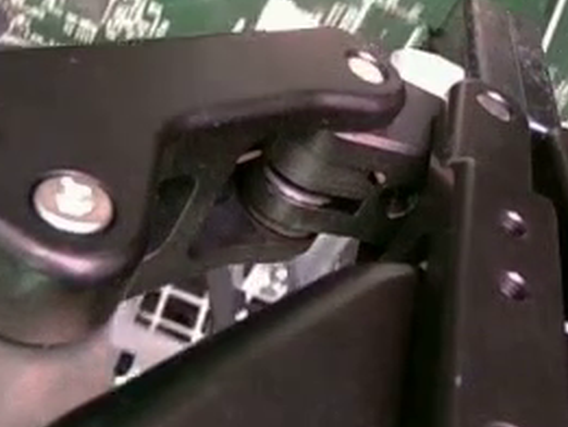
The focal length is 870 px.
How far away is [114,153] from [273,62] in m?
0.032

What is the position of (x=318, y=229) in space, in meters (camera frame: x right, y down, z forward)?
(0.005, 0.002, 0.121)

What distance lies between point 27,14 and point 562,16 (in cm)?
14.6

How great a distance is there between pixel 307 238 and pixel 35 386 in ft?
0.171

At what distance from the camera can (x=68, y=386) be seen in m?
0.077

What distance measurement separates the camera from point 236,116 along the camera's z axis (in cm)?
9.9

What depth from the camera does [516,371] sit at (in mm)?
75

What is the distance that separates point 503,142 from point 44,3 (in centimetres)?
16.6

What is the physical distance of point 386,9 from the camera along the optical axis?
227mm

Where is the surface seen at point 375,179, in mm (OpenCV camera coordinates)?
(12, -5, 117)

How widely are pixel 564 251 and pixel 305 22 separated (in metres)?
0.139

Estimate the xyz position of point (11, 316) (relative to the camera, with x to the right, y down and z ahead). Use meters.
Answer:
(-0.022, 0.008, 0.076)

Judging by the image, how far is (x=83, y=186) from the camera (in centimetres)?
8.0

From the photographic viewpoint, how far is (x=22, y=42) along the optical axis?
9.86 inches

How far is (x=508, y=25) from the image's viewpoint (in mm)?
159

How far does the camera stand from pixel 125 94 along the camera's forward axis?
92 mm

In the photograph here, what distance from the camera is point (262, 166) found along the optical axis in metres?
0.115
